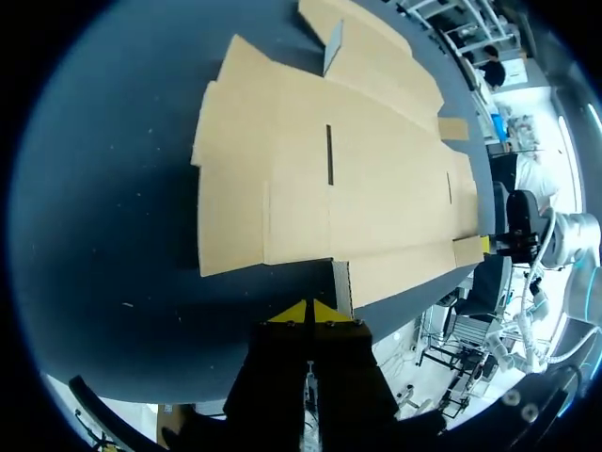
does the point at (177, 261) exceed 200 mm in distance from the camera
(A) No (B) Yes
A
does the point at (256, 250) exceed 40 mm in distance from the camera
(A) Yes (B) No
A
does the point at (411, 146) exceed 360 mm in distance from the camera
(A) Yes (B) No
B
